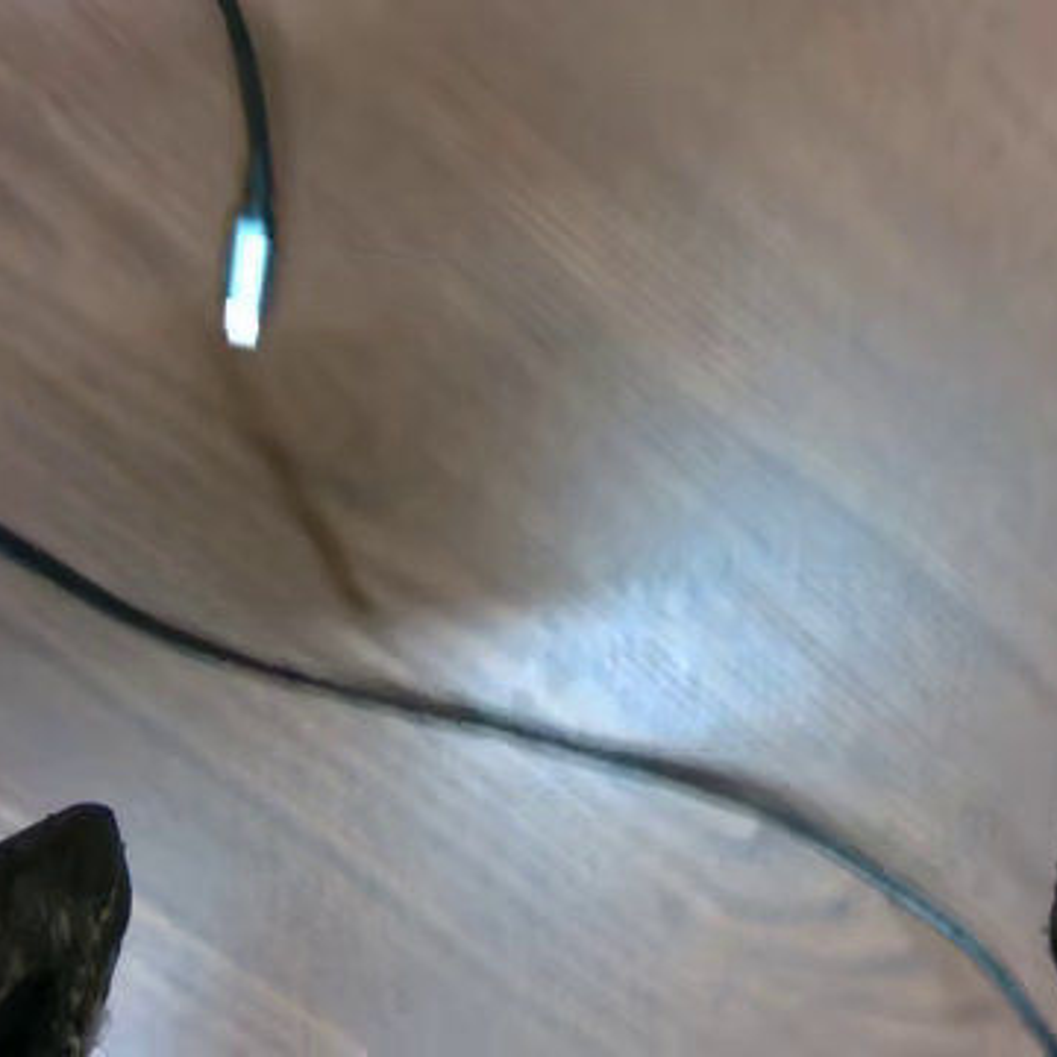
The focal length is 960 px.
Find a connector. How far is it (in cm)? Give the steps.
Location: (253, 248)
Endpoints: (244, 348), (252, 216)
Apparent size = √((252 − 244)² + (348 − 216)²) = 132 px
Actual size ≈ 3.4 cm
Distance from the camera = focal length × actual size / apparent size = 960 × 3.4 / 132 = 24.7 cm
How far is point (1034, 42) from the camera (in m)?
0.28
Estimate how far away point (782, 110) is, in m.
0.27
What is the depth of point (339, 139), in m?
0.25
